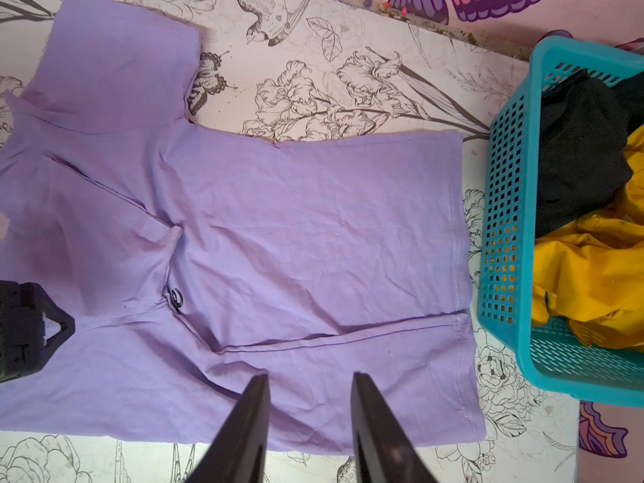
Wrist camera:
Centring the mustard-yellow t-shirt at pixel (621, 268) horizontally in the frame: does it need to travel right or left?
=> left
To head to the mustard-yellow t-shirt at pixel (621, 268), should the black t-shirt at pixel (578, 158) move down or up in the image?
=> down
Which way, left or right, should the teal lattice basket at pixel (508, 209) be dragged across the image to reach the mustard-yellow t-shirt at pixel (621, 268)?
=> right
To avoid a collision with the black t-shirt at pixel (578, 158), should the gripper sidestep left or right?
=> left
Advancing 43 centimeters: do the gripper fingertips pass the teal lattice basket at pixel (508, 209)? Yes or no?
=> yes
